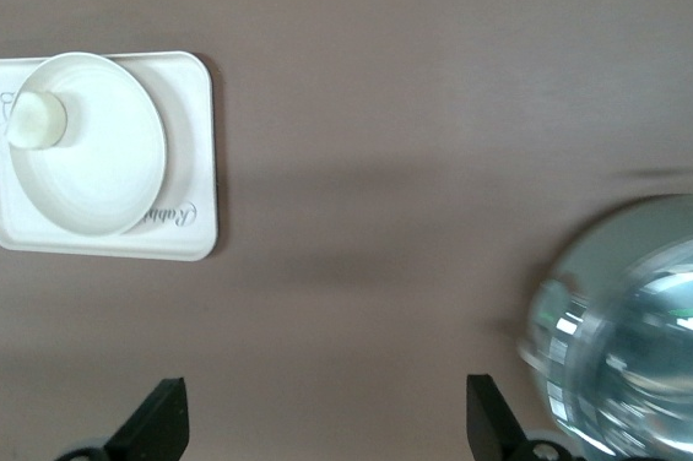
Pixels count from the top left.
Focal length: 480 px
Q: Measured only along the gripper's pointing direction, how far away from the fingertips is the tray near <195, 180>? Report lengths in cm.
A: 35.3 centimetres ahead.
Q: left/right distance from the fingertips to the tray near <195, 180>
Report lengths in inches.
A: Around 6.3 inches to the left.
